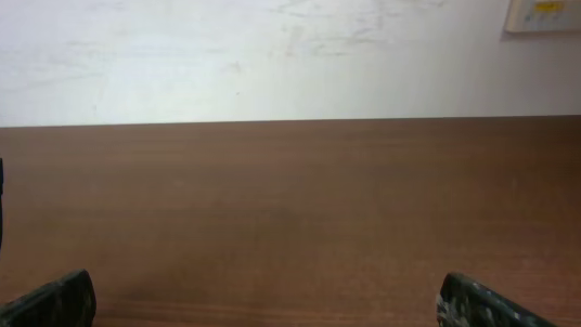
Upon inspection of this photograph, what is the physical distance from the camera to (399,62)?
588mm

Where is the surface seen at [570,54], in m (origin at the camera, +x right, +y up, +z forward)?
(0.443, 0.173, 0.586)

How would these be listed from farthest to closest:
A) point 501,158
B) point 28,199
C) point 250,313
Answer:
point 501,158 > point 28,199 > point 250,313

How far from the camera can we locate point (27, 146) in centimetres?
55.5

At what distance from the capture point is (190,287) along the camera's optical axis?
30.8 cm

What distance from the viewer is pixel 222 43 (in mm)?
567

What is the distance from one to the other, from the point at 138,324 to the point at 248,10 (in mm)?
461

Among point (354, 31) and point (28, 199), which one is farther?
point (354, 31)

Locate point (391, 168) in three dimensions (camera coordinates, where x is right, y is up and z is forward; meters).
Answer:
(0.137, -0.007, 0.489)

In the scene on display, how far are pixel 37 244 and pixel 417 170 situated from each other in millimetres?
465

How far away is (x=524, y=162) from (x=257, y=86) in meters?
0.411

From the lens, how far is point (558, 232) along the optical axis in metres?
0.375

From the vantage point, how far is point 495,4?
548mm

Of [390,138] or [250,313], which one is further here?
[390,138]

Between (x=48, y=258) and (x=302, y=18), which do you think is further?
(x=302, y=18)

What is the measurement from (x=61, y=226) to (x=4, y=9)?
406mm

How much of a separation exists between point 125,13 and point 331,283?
50.9 centimetres

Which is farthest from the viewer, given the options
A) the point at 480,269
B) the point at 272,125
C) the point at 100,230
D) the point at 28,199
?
the point at 272,125

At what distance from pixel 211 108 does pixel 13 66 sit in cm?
35.0

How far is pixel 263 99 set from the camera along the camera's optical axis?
2.012 ft

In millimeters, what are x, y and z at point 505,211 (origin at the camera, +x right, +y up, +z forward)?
(239, -54, 405)

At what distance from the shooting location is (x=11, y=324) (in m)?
0.062

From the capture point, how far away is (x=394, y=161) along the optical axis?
50.4 cm
